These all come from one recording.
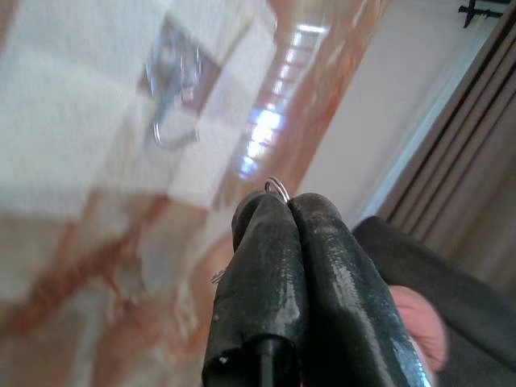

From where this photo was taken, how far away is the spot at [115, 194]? The spot at [115, 194] sits about 11.5 cm away.
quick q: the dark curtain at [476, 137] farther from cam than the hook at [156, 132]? Yes
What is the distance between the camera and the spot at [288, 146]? Maybe 23.3 cm.
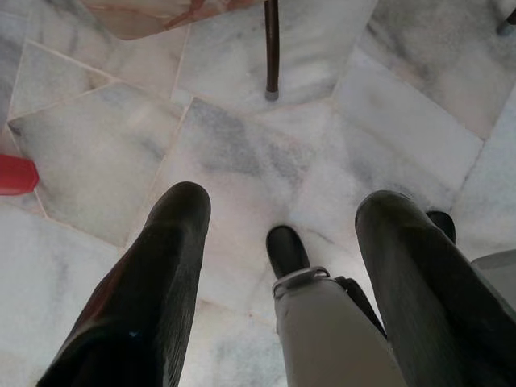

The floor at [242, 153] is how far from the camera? Looks like 64.8 cm.
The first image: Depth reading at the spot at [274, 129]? Roughly 20.1 cm from the viewpoint.
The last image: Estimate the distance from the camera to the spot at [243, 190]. Somewhere near 64.9 cm.
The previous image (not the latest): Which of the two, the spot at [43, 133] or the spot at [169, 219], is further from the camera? The spot at [169, 219] is further.
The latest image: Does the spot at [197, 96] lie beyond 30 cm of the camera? Yes
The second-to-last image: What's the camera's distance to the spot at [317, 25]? Somewhere near 19.0 cm.
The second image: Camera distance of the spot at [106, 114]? It's 65.7 cm away.
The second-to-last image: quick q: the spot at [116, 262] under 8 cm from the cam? No
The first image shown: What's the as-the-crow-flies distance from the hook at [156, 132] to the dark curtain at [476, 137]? Around 131.8 cm.
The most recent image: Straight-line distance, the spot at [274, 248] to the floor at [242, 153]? Roughly 19.6 cm.
